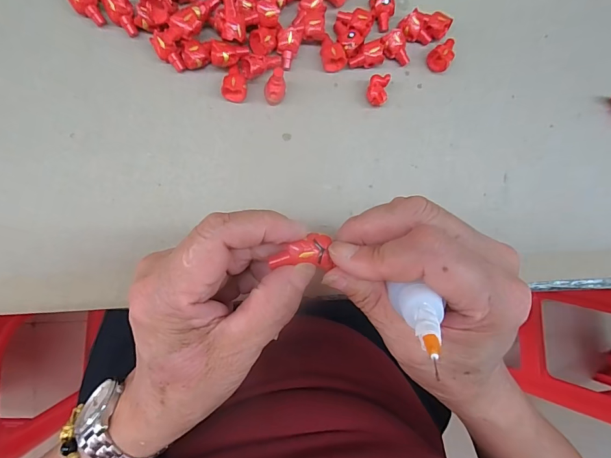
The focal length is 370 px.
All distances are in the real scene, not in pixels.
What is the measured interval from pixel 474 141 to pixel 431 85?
2.08 inches

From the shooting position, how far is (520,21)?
0.292 metres

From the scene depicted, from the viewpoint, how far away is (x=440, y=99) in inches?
10.96

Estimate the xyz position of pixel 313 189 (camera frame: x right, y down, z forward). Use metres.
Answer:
(0.005, -0.028, 0.262)

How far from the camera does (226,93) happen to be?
0.247m

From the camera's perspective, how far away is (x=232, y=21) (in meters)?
0.235

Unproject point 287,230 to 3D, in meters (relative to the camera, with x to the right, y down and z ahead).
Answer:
(-0.008, 0.001, 0.166)

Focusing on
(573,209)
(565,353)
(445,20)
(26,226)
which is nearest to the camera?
(26,226)

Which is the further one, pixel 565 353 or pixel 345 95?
pixel 565 353

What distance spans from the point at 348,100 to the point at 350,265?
0.504 feet

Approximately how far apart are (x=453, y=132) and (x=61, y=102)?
10.73 inches

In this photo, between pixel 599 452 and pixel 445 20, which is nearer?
pixel 445 20

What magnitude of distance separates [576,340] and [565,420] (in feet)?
0.839

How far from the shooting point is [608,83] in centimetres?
30.3

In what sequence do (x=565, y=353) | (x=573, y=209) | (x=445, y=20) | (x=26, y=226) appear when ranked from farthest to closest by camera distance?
(x=565, y=353), (x=573, y=209), (x=445, y=20), (x=26, y=226)

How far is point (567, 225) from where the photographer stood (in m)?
0.297

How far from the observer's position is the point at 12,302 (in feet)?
0.759

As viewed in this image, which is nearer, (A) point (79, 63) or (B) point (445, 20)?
(A) point (79, 63)

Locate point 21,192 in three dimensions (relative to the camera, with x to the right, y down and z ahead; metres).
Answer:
(-0.180, -0.023, 0.229)

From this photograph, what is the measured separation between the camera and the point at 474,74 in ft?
0.931

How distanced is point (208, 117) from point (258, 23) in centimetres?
7.0

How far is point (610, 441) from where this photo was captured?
3.622ft

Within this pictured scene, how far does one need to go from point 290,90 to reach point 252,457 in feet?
0.777
